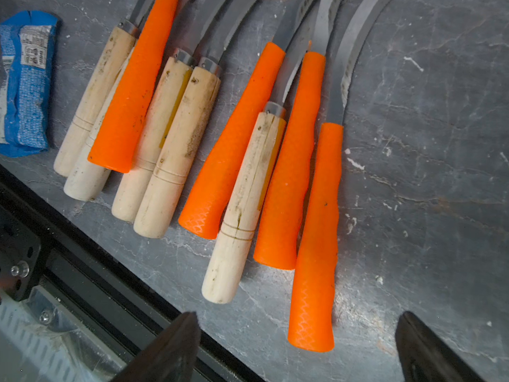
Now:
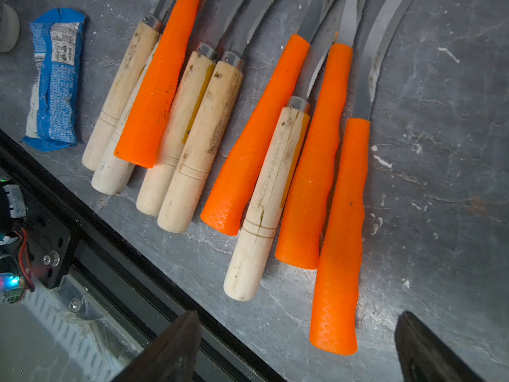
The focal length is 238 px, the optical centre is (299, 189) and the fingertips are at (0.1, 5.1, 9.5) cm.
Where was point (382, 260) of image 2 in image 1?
[357, 259]
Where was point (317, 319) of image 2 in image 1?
[295, 318]
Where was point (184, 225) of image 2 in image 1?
[161, 229]
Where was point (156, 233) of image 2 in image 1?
[133, 239]
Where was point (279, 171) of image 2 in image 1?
[256, 174]
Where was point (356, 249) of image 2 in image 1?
[332, 248]
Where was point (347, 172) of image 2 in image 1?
[322, 175]
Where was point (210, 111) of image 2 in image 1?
[187, 115]
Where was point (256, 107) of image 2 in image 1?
[233, 112]
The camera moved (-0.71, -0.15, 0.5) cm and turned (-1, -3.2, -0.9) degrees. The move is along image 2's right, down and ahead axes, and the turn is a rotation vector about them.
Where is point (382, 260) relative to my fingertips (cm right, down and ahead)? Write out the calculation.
In image 1: (357, 259)
Lens distortion: small
Without the rotation = (357, 259) rotated by (1, 3.2, 0.9) degrees = (370, 257)
Disparity in x = 370 - 382 = -12 px
Pixels from centre = 370 - 299 = 71 px
Depth = (focal length * move right - pixels from centre * move ahead) / disparity = (238 * (-0.71) - 71 * 0.5) / (-12) = (-168.98 - 35.5) / (-12) = -204.48 / (-12) = 17.0 cm
Right of the camera: about 6.0 cm
Down from the camera: about 4.7 cm
Offset = (right, down, depth) - fingertips = (6.0, 4.7, 17.0) - (0.1, 5.1, 9.5) = (5.9, -0.4, 7.5) cm
Would the fingertips close on that exact spot? no
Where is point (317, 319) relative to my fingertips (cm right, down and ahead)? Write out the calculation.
In image 1: (295, 318)
Lens distortion: small, but non-square pixels can throw off triangulation
Depth by eye: about 15.9 cm
Right of the camera: about 1.2 cm
Down from the camera: about 8.1 cm
Offset = (right, down, depth) - fingertips = (1.2, 8.1, 15.9) - (0.1, 5.1, 9.5) = (1.1, 3.0, 6.4) cm
Would the fingertips close on that exact spot? no
